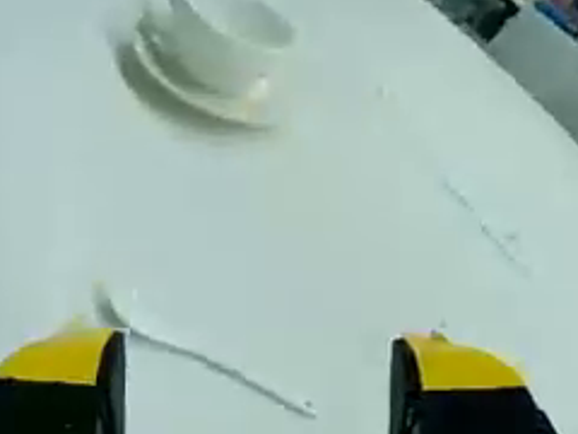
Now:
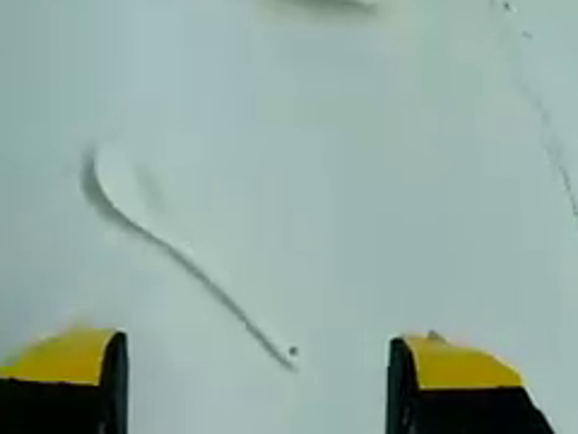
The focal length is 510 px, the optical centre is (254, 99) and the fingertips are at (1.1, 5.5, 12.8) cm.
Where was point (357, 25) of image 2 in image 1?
[265, 142]
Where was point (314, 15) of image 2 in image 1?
[226, 141]
